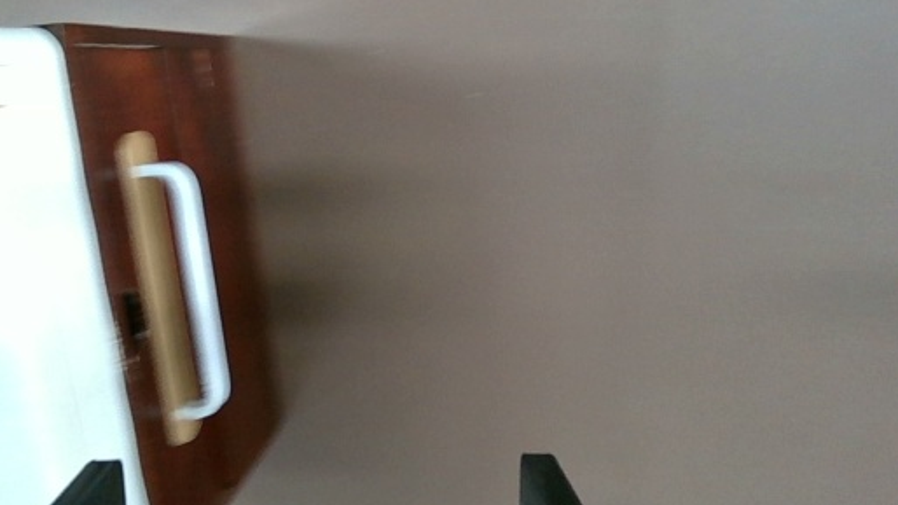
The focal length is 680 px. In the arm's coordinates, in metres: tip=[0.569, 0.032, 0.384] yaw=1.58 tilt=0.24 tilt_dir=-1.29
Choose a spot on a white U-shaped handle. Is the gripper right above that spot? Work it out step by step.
White U-shaped handle: at (198, 287)
Spot straight below the gripper: (463, 177)
Error right in the image: about -0.155 m
Error up in the image: about -0.054 m
Image right, in the arm's axes = (cos(yaw), sin(yaw)) = (cos(1.58), sin(1.58)) = (-0.009, 1.000)
Image up, in the arm's axes = (-sin(yaw), cos(yaw)) = (-1.000, -0.009)
Move = error right * image right + error up * image up = -0.155 * (-0.009, 1.000) + (-0.054) * (-1.000, -0.009) = (0.055, -0.155) m
Target = tip + move = (0.569, 0.032) + (0.055, -0.155) = (0.624, -0.123) m
Length of the move = sqrt(0.055^2 + (-0.155)^2) = 0.164 m
Lined up (within 0.02 m)? 0.164 >= 0.02, so no
